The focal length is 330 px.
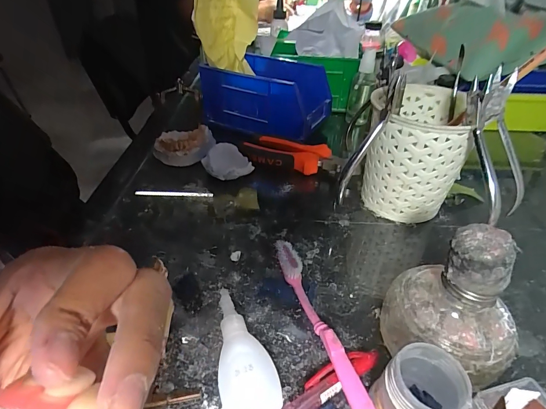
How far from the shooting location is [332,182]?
0.41 metres

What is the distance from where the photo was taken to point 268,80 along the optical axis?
42.0 centimetres

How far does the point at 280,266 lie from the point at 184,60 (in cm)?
116.7

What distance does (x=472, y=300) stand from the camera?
7.53 inches

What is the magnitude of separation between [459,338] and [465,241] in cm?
5.8

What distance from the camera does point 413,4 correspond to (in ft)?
3.10

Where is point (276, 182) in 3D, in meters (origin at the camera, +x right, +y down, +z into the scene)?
(0.004, -0.026, 0.391)

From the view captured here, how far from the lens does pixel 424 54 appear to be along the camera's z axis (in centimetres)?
55.9

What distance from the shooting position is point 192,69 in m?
0.75

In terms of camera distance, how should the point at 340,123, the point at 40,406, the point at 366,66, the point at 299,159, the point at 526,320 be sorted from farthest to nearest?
1. the point at 340,123
2. the point at 366,66
3. the point at 299,159
4. the point at 526,320
5. the point at 40,406

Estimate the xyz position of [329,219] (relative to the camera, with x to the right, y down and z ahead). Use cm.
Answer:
(5.8, 1.6, 34.5)

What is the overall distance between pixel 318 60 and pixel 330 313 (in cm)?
40.7

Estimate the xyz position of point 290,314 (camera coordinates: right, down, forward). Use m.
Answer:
(0.013, 0.084, 0.253)

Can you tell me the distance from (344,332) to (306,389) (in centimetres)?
5.3

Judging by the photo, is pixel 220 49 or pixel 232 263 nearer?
pixel 232 263

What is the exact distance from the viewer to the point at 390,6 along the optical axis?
1067 millimetres

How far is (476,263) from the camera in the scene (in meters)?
0.18

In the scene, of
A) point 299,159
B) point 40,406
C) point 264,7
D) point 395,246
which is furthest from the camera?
point 264,7

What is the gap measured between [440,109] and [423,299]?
0.22 m

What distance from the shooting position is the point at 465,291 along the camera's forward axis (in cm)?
19.0

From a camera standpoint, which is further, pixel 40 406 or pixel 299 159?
pixel 299 159

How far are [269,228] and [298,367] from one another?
136 mm

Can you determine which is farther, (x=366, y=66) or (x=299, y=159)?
(x=366, y=66)
